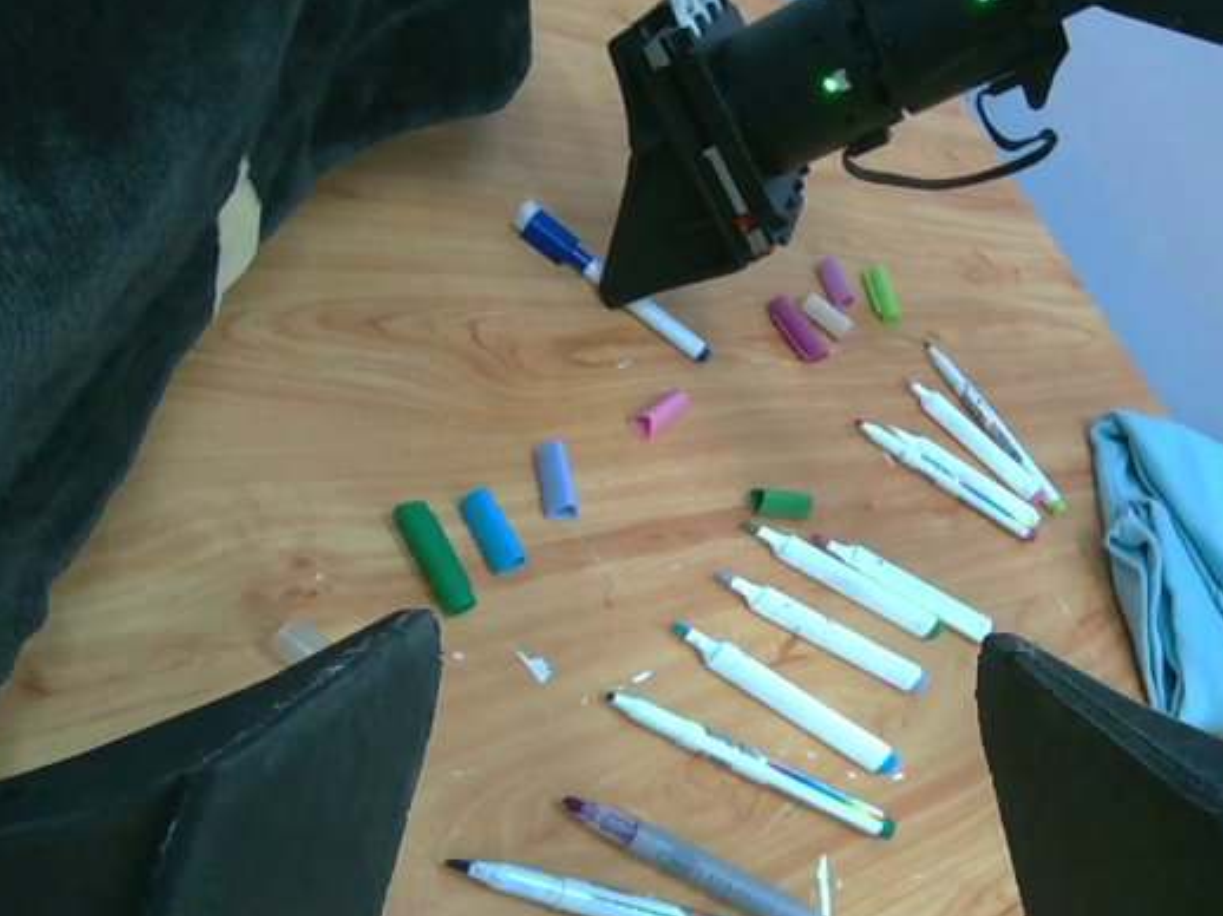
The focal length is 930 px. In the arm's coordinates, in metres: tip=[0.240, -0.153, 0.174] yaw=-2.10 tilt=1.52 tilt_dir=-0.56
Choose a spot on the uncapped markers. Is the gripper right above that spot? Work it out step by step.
Uncapped markers: pixel (789, 697)
Where the gripper would land: (406, 883)
Error right in the picture ≈ 0.132 m
Error up in the picture ≈ 0.091 m
Picture right, in the arm's axes = (cos(yaw), sin(yaw)) = (cos(-2.10), sin(-2.10)) = (-0.505, -0.863)
Picture up, in the arm's axes = (-sin(yaw), cos(yaw)) = (0.863, -0.505)
Move = error right · picture right + error up · picture up = 0.132 · (-0.505, -0.863) + 0.091 · (0.863, -0.505) = (0.012, -0.160) m
Target = tip + move = (0.240, -0.153) + (0.012, -0.160) = (0.252, -0.313) m
Length of the move = √(0.012² + (-0.160)²) = 0.160 m
Lined up (within 0.02 m)? 0.160 ≥ 0.02, so no
